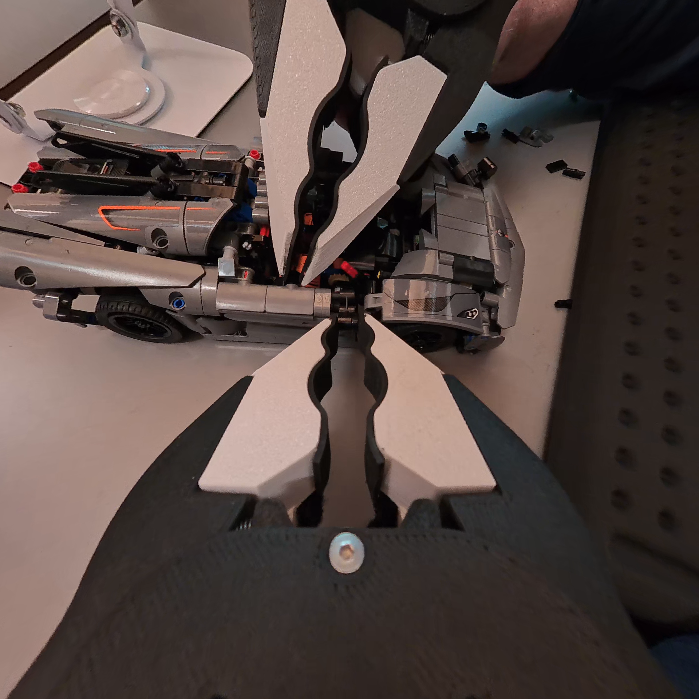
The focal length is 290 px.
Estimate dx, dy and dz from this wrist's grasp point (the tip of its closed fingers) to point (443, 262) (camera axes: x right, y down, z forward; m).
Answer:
(0.049, -0.030, 0.002)

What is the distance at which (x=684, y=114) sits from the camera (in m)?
0.25

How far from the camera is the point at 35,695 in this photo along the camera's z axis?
0.127 ft

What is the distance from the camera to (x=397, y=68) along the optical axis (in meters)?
0.11

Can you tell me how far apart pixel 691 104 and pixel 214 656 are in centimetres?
46.0

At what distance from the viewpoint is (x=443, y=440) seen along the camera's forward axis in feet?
0.24

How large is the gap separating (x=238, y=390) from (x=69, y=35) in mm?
466

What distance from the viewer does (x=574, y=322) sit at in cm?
19.4

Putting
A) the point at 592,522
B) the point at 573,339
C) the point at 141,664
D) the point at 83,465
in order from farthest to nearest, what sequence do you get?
the point at 573,339, the point at 83,465, the point at 592,522, the point at 141,664

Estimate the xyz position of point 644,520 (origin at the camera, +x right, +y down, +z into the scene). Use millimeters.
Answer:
(144, 83, 143)

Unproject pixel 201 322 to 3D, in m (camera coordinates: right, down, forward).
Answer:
(-0.081, -0.015, 0.161)

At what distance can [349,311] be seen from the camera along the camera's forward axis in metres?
0.15

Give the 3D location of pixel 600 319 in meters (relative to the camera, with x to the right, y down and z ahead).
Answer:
(0.157, -0.019, 0.184)

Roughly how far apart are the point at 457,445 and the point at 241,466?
0.168ft

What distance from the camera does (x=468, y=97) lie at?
116mm

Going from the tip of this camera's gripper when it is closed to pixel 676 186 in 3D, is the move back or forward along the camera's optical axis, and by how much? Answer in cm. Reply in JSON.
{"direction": "forward", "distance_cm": 7.0}

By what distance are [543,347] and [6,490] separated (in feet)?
1.07

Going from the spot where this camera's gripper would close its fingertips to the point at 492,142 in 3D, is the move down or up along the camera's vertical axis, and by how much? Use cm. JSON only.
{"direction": "up", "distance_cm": 17.0}

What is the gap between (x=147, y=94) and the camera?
0.26 m

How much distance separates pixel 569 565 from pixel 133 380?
0.706ft

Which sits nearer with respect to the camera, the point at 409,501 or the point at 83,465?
the point at 409,501

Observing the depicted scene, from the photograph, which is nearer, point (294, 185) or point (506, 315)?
point (294, 185)

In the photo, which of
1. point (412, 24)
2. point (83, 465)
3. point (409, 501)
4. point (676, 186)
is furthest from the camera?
point (676, 186)

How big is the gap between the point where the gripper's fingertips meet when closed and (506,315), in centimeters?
8.5

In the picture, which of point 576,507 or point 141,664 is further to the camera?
point 576,507

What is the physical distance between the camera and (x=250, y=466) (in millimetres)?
67

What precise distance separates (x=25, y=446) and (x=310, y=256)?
193mm
